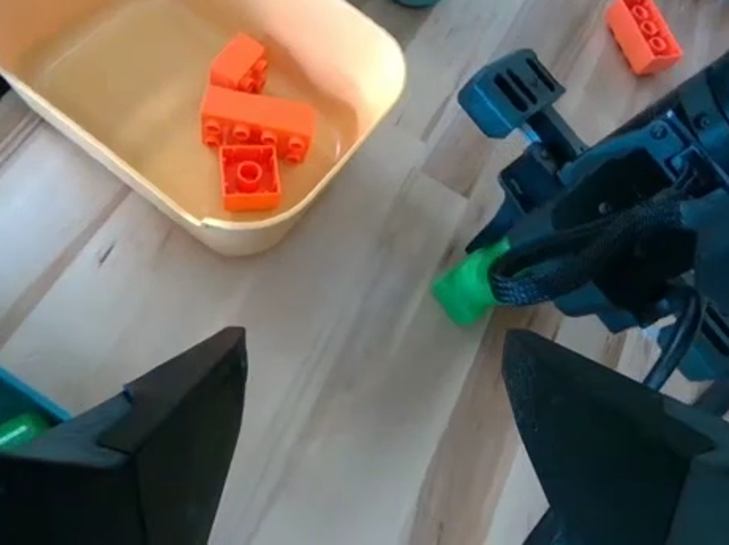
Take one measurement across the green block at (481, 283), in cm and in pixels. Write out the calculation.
True size: about 3.1 cm
Endpoints: (464, 259), (496, 304)
Apparent size = sqrt((496 - 464)^2 + (304 - 259)^2) = 55 px
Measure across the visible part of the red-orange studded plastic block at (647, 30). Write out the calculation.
True size: about 4.0 cm
Endpoints: (620, 45), (665, 21)
Apparent size = sqrt((665 - 620)^2 + (45 - 21)^2) = 51 px
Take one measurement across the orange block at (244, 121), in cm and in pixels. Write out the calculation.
True size: about 6.3 cm
Endpoints: (201, 113), (311, 135)
Apparent size = sqrt((311 - 201)^2 + (135 - 113)^2) = 112 px
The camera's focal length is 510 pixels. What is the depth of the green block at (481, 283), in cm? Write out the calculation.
Distance = focal length * true size / apparent size = 510 * 3.1 / 55 = 28.7 cm
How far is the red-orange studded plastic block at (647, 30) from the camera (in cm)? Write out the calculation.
Distance = focal length * true size / apparent size = 510 * 4.0 / 51 = 40.0 cm
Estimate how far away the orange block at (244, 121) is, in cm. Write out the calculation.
Distance = focal length * true size / apparent size = 510 * 6.3 / 112 = 28.7 cm
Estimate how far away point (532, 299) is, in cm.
22.1
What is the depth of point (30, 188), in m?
0.283
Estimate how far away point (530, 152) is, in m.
0.260
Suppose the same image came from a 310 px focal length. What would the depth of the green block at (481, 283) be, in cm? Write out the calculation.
Distance = focal length * true size / apparent size = 310 * 3.1 / 55 = 17.5 cm
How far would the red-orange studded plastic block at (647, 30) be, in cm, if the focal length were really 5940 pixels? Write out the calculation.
Distance = focal length * true size / apparent size = 5940 * 4.0 / 51 = 465.9 cm
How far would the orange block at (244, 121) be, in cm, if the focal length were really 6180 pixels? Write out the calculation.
Distance = focal length * true size / apparent size = 6180 * 6.3 / 112 = 347.6 cm
